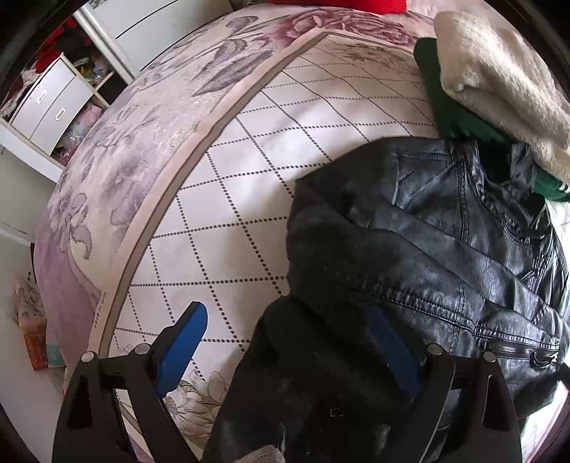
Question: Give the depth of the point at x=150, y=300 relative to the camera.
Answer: 208 mm

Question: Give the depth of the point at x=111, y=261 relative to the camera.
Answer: 228 mm

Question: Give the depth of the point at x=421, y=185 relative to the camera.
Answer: 184 mm

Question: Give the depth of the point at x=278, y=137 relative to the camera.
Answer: 240 mm

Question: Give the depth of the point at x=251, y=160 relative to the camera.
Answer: 236 mm

